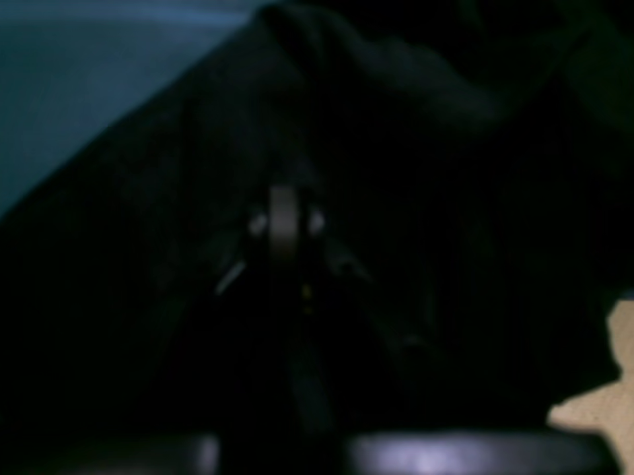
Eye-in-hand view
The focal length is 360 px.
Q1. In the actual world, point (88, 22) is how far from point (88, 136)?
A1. 45 millimetres

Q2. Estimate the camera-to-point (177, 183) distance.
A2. 117 millimetres

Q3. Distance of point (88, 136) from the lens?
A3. 124 millimetres

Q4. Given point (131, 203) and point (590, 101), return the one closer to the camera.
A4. point (131, 203)

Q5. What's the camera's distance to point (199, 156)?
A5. 120 millimetres

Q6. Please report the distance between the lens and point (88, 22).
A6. 128 millimetres

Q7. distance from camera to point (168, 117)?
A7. 120 millimetres

